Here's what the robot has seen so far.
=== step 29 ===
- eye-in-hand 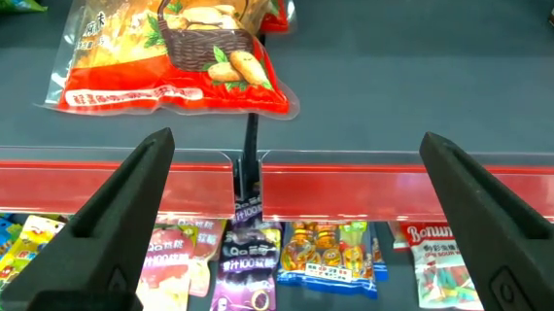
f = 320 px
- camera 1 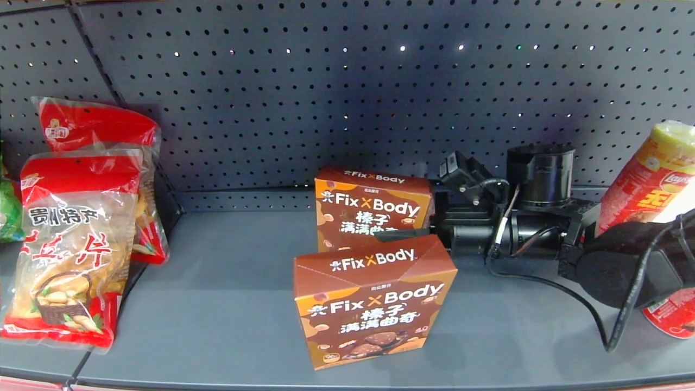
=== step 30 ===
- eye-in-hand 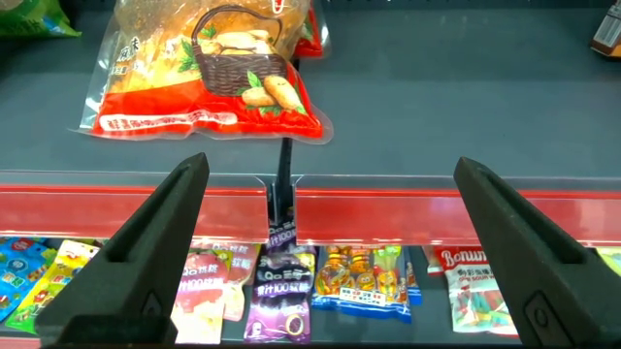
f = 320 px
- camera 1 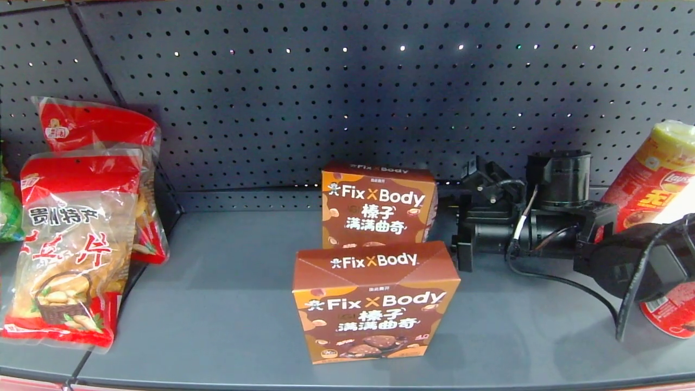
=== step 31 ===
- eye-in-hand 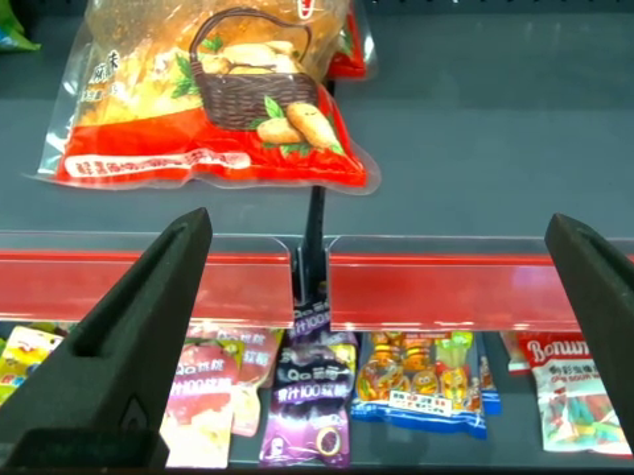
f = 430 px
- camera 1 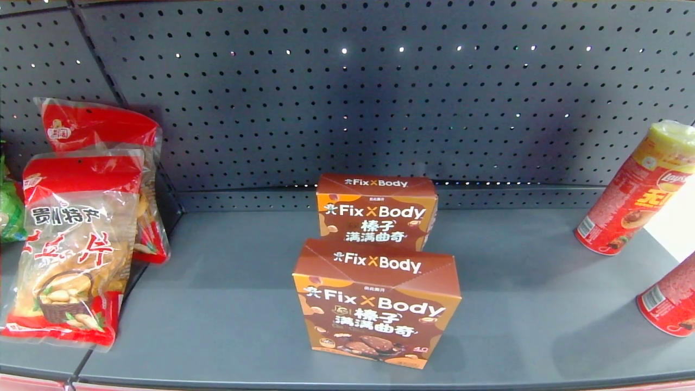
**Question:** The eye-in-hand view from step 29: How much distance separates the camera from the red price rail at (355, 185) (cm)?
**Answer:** 21.6

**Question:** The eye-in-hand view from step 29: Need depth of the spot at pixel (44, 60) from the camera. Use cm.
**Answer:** 30.1

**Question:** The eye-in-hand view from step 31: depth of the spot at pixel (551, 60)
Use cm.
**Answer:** 33.3

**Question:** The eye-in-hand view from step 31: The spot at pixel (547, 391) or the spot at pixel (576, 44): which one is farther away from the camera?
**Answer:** spot at pixel (547, 391)

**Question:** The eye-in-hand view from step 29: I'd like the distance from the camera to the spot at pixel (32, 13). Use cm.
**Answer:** 35.7

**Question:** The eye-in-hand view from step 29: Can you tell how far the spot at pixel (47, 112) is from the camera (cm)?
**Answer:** 25.4

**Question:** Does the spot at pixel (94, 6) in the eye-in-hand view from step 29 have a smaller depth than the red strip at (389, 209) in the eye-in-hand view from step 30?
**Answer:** no

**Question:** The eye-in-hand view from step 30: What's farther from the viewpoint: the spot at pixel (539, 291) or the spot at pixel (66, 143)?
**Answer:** spot at pixel (66, 143)

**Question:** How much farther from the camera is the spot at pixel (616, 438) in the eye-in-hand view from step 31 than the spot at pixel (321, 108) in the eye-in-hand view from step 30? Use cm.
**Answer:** 23.6

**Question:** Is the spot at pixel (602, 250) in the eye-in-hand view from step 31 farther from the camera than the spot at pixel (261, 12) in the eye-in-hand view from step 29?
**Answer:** no

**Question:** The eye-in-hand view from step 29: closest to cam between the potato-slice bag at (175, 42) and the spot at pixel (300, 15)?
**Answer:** potato-slice bag at (175, 42)

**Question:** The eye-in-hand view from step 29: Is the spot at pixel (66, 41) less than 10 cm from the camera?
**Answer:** no

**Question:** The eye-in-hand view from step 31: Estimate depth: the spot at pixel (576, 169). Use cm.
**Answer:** 24.7

